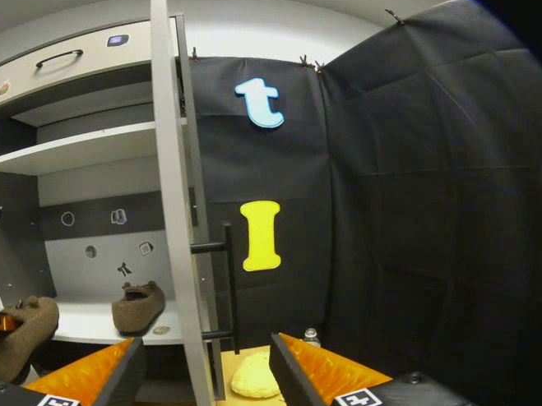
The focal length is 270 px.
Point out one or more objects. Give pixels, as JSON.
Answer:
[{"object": "black bar handle", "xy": [231, 287]}, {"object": "small bottle", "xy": [309, 335]}]

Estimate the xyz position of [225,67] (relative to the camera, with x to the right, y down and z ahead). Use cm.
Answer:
(-17.1, -74.6, 111.4)

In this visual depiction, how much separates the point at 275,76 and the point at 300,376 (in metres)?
1.373

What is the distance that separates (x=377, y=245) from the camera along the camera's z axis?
1.005 m

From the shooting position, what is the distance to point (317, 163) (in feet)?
4.047

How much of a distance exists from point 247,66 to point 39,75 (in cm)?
101.4

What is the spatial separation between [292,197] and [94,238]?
32.46 inches

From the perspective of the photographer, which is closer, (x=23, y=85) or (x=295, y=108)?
(x=23, y=85)

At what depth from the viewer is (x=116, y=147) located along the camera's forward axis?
1.645ft

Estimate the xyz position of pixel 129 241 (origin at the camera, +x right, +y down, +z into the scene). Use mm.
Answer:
(-401, 122, 667)

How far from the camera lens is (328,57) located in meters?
1.319

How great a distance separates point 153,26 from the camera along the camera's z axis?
0.180m

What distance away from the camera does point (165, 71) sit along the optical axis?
18.0cm

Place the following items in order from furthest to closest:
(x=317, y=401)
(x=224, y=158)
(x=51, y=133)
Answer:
1. (x=224, y=158)
2. (x=51, y=133)
3. (x=317, y=401)

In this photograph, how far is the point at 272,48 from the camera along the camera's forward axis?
122.9 cm

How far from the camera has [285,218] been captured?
1.164 m

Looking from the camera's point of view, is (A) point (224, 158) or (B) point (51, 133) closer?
(B) point (51, 133)

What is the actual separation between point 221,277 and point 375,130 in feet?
3.068
